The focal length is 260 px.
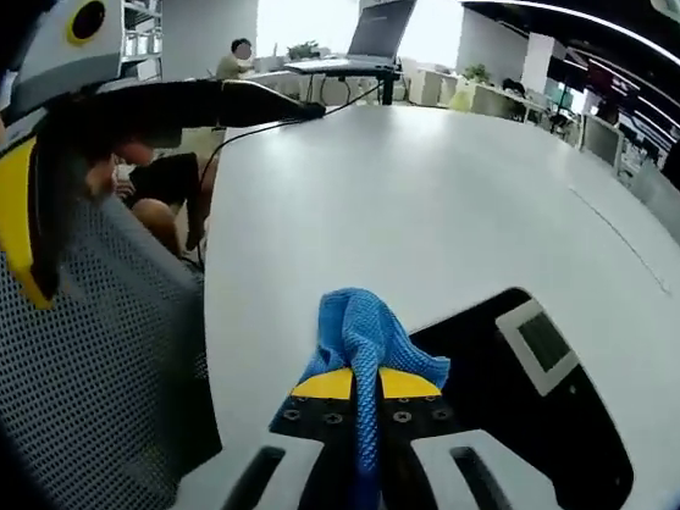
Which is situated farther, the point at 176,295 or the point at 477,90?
the point at 477,90

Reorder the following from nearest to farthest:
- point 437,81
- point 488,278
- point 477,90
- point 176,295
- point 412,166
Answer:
point 176,295 < point 488,278 < point 412,166 < point 477,90 < point 437,81

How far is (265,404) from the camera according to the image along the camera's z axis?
0.116m

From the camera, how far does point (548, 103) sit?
240.0 centimetres

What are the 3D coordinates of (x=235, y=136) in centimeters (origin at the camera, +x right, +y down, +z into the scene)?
(-19.3, -21.5, 40.7)

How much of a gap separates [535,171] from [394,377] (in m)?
0.476

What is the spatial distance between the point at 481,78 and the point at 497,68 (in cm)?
161.8

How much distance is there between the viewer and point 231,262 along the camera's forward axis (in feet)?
0.619

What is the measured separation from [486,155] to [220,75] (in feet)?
9.842

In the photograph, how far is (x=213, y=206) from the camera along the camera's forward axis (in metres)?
0.246

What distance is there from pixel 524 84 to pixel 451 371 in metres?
6.741

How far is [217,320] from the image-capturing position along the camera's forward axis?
0.152m

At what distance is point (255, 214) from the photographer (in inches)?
9.19

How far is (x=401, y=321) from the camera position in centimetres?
15.3

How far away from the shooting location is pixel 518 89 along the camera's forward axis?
9.442ft

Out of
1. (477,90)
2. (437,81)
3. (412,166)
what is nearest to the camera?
(412,166)

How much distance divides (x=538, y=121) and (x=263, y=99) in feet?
15.316

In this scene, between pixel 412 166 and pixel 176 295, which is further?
pixel 412 166

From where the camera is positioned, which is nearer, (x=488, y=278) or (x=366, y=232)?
(x=488, y=278)

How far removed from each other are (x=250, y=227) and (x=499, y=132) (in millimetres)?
665

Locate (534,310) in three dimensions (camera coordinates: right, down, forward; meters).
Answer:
(0.144, 0.042, 0.149)

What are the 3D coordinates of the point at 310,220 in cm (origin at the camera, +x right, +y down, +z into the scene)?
(-2.6, -3.1, 22.5)

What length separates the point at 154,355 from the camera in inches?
4.62
